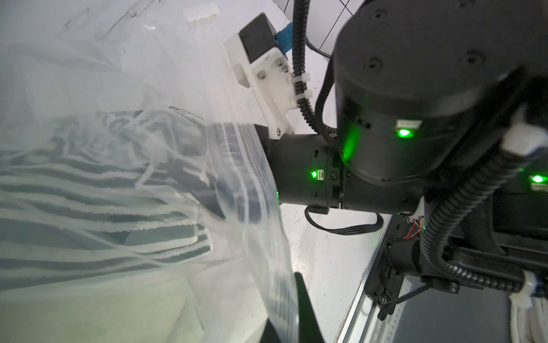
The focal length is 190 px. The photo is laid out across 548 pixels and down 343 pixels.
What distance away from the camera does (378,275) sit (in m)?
0.369

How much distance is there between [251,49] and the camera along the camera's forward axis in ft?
0.438

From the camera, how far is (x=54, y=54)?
274mm

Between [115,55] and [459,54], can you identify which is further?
[115,55]

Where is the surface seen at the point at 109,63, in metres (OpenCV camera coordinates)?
(-0.271, -0.159, 0.300)

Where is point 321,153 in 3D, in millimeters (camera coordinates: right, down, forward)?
(28, -13, 139)

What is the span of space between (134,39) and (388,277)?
614 mm

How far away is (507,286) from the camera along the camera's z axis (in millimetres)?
111

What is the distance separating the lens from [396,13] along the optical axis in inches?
2.70

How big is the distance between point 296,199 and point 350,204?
4.0 cm

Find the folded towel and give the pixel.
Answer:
(88, 190)

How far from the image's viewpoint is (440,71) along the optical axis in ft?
0.193

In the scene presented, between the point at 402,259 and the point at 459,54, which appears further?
the point at 402,259

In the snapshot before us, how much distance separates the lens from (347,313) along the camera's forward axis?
0.337 m

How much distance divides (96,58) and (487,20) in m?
0.438

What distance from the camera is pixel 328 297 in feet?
1.090

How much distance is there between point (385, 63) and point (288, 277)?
0.089m

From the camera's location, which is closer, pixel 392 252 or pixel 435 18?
pixel 435 18
